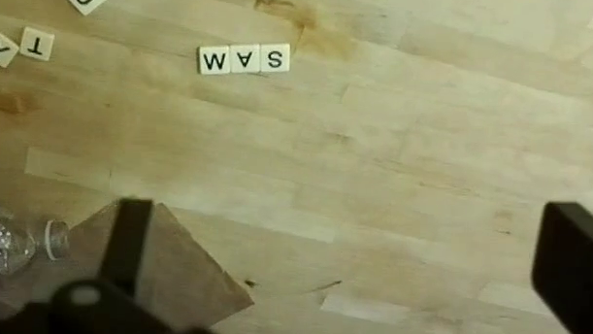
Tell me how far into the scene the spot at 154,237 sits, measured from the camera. 0.526 m
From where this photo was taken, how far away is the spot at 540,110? 0.491 m
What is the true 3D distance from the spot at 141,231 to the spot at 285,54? 0.324 m
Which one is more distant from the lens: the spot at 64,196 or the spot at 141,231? the spot at 64,196
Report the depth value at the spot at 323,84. 0.466 m
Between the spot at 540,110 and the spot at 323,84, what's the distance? 0.144 m
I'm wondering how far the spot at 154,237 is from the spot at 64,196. 0.074 m
